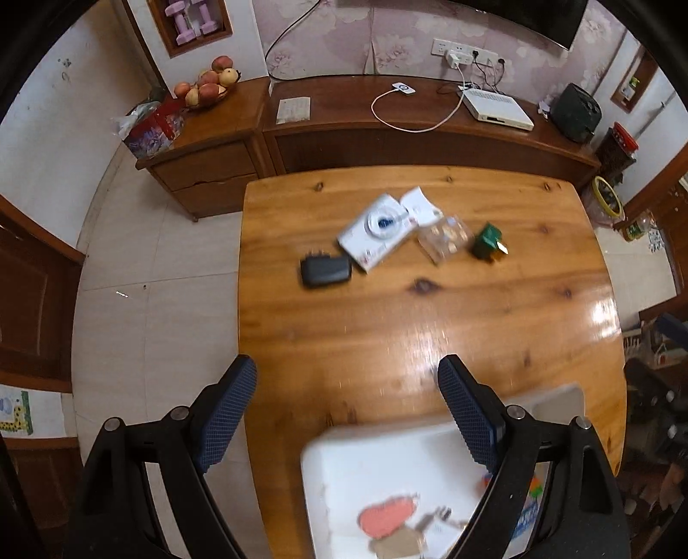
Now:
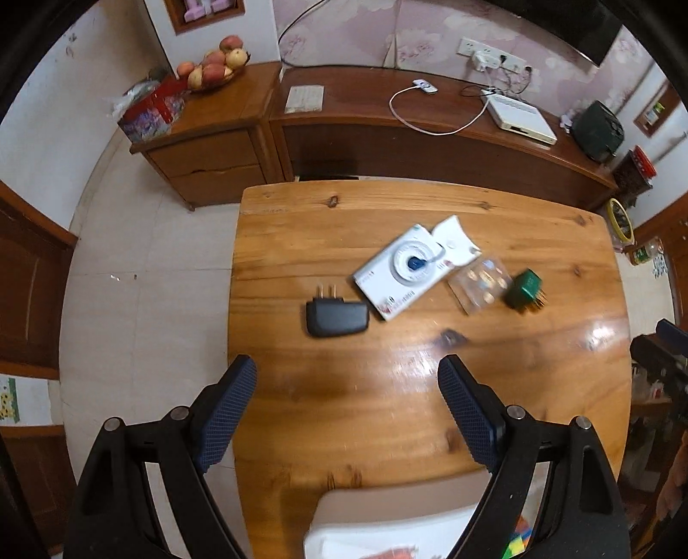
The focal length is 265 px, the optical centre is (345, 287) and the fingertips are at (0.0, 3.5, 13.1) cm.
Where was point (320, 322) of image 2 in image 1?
[312, 275]
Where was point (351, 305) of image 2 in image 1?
[336, 260]
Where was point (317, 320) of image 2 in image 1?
[309, 274]
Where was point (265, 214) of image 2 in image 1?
[264, 201]
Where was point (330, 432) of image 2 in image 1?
[325, 371]
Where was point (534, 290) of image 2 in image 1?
[494, 240]
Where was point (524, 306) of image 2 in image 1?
[490, 257]
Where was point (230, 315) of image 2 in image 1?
[239, 281]
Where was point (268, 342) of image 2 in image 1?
[270, 297]
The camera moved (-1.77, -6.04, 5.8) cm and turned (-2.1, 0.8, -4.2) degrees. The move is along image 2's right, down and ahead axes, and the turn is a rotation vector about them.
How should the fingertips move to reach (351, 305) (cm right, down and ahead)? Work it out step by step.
In image 1: (336, 260)
Lens distortion: small
Without the rotation = (336, 260) rotated by (2.1, -0.8, 4.2) degrees = (335, 249)
Parallax in y = 249 - 305 = -56 px
Pixels from centre = 249 - 287 = -38 px
Depth = (focal length × move down - pixels from centre × move ahead) / parallax = (265 × (-6.04) - (-38) × 5.8) / (-56) = (-1600.6 - (-220.4)) / (-56) = -1380.2 / (-56) = 24.6 cm
Right of the camera = (x - centre x) × depth / focal length = (351 - 345) × 24.6 / 265 = 0.6 cm
Down from the camera = (y - centre y) × depth / focal length = (305 - 287) × 24.6 / 265 = 1.7 cm
Offset = (right, down, depth) - fingertips = (0.6, 1.7, 24.6) - (0.0, 3.5, 13.1) = (0.6, -1.8, 11.5) cm
Between the fingers? no
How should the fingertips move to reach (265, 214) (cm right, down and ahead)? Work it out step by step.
In image 1: (264, 201)
Lens distortion: too large to triangulate
Depth ≈ 28.9 cm
Right of the camera ≈ -9.3 cm
Down from the camera ≈ -8.5 cm
Offset = (right, down, depth) - fingertips = (-9.3, -8.5, 28.9) - (0.0, 3.5, 13.1) = (-9.3, -12.0, 15.8) cm
Between the fingers? no
